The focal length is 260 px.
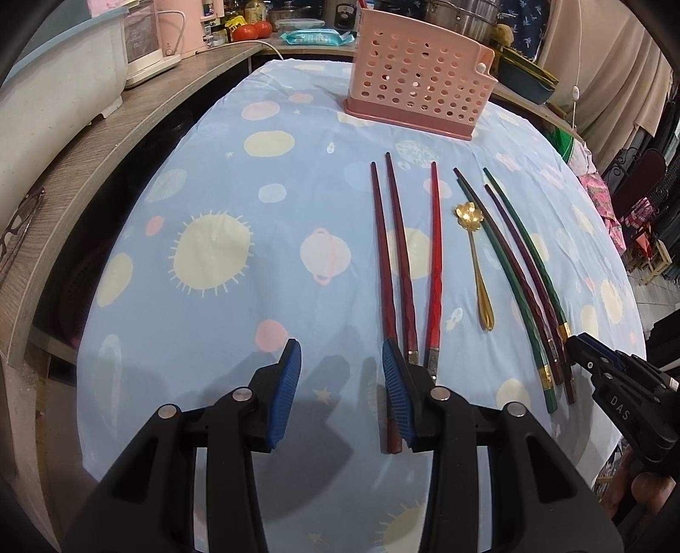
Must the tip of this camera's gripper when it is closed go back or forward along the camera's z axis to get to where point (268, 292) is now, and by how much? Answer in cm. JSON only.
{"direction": "forward", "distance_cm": 2.9}

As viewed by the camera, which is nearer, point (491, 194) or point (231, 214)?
point (231, 214)

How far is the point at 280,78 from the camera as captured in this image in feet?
1.11

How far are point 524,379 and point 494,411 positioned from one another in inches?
4.65

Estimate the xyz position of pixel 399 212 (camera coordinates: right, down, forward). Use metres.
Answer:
(0.048, -0.051, 0.204)

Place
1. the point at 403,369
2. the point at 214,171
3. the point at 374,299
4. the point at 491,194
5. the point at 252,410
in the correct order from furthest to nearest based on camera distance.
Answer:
the point at 491,194, the point at 214,171, the point at 374,299, the point at 403,369, the point at 252,410

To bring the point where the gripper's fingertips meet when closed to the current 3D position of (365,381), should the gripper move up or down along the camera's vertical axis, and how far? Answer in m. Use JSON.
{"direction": "down", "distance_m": 0.024}

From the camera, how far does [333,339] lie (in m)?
0.15

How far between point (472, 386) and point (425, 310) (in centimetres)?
6.0

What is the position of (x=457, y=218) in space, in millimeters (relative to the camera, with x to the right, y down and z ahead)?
(104, -51, 213)

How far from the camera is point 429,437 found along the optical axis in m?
0.06

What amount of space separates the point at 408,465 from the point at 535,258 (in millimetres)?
213

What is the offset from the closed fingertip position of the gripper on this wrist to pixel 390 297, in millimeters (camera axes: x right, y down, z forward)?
(33, -21, 36)

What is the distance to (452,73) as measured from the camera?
0.716ft

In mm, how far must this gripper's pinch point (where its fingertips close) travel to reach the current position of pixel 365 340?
25

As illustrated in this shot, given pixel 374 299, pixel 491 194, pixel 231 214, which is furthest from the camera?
pixel 491 194

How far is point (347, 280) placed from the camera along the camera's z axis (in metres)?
0.17

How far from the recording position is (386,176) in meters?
0.23

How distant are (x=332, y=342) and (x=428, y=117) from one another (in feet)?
0.98

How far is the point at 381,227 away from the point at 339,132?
0.459 feet

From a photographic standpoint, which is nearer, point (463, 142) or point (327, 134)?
point (327, 134)

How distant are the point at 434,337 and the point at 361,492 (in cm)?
10.3

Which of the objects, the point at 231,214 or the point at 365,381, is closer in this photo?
the point at 365,381

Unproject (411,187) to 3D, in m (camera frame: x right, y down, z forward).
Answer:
(0.065, -0.081, 0.225)

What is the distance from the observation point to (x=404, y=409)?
0.251 feet

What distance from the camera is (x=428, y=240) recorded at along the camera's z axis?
7.69 inches

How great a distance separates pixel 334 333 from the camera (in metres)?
0.15
